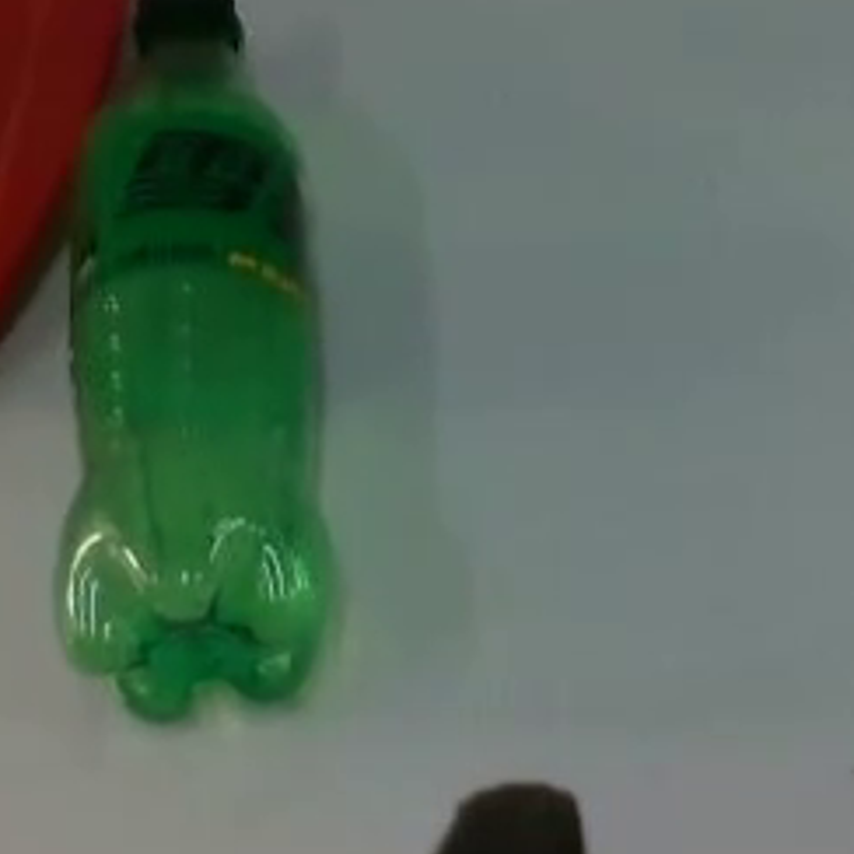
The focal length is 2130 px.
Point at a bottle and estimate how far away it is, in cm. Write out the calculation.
Pixel: (197, 558)
Edges: (71, 346), (313, 346)
Size in the image = 313 − 71 = 242 px
Physical size ≈ 5.7 cm
Distance = focal length × physical size ÷ size in the image = 2130 × 5.7 ÷ 242 = 50.2 cm
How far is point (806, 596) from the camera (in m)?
0.52
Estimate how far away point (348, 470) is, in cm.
55.1
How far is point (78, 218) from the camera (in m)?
0.54
